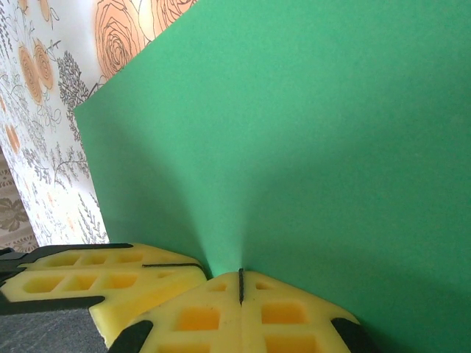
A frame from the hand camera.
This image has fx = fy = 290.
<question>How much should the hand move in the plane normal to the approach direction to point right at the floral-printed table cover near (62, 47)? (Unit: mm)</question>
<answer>Shift 90mm left and 70mm up.</answer>
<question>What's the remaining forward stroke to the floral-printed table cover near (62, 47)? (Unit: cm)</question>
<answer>9.1cm from the fingertips.</answer>
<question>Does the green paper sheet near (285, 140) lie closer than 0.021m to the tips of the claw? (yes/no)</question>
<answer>No.</answer>
